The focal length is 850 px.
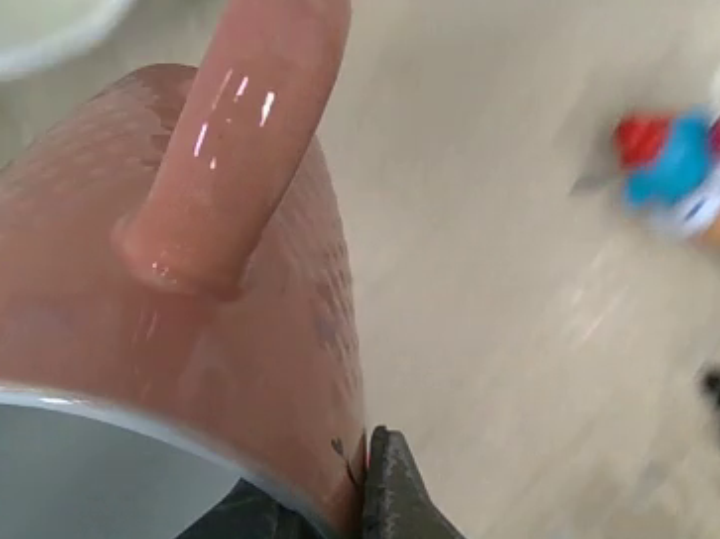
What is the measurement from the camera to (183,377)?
95 millimetres

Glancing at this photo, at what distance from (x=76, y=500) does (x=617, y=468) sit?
0.784 ft

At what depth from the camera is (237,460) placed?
9.5cm

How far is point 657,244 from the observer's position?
30.4 centimetres

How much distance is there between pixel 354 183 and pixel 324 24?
20.6 cm

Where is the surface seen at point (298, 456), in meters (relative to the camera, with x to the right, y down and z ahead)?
(-0.007, 0.023, 0.103)

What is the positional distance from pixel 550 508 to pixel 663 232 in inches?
4.73

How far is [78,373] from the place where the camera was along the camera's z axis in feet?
0.29

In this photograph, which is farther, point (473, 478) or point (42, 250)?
point (473, 478)

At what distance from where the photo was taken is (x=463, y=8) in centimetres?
28.5

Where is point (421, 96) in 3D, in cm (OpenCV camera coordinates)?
(2.1, -5.9, 29.5)

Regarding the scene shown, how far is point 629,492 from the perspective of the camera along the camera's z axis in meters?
0.34

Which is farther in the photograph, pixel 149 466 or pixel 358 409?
pixel 149 466

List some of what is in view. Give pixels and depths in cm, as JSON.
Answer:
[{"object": "pink mug", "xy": [129, 294], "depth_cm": 9.8}]

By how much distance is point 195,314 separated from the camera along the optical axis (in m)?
0.10

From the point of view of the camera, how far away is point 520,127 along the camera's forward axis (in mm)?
295

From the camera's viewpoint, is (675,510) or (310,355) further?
(675,510)

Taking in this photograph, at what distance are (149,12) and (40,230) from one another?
207 millimetres
